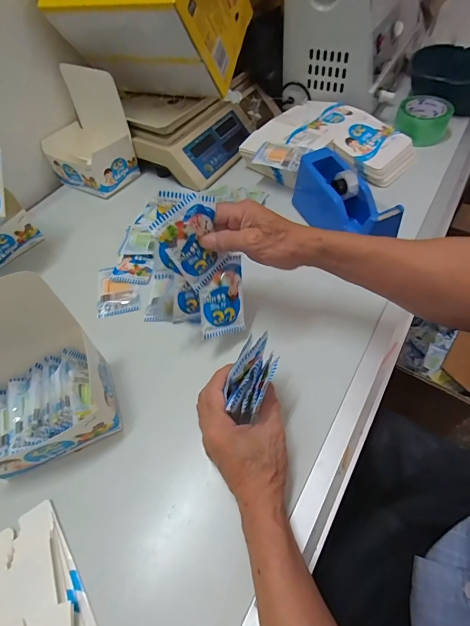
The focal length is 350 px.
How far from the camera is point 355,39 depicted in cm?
67.6

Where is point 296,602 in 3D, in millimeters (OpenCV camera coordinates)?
(49, 231, 275)

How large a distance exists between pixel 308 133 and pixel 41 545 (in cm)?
75.3

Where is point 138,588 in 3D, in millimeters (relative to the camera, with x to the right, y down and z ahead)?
(-101, 288, 361)

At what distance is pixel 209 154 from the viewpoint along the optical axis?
715 millimetres

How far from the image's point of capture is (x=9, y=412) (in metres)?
0.411

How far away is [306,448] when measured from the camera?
0.409m

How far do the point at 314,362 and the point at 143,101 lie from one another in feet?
2.139

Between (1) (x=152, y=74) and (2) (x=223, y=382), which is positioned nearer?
(2) (x=223, y=382)

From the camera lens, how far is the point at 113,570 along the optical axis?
0.362 metres

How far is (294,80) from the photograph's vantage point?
796 mm

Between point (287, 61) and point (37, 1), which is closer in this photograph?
point (37, 1)

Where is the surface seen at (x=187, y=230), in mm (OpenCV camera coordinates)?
(-52, -91, 383)

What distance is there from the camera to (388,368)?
0.500 metres

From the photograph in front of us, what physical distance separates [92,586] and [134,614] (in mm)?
50

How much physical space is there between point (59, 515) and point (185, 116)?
0.666m

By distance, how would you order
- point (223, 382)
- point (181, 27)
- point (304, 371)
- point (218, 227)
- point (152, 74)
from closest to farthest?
point (223, 382) < point (218, 227) < point (304, 371) < point (181, 27) < point (152, 74)

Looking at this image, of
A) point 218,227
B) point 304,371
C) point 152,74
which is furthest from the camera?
point 152,74

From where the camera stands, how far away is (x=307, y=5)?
2.234 feet

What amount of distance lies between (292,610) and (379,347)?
307 mm

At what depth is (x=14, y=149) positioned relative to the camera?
2.495 ft

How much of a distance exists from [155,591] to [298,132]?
75.2cm
